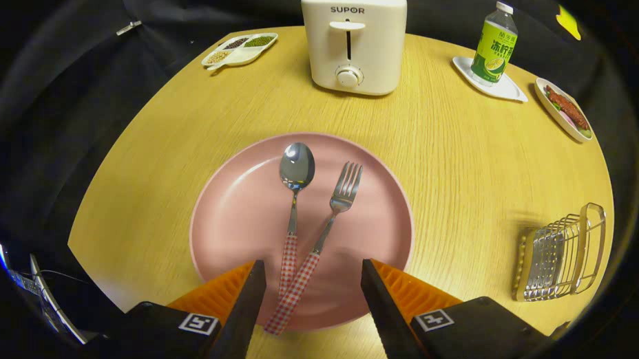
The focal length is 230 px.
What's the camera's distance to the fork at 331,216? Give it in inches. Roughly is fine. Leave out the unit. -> 8
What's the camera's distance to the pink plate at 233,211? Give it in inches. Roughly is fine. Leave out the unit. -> 8
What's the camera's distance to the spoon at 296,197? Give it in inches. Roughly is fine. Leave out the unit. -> 9
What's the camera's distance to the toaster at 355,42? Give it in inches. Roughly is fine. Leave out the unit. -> 8
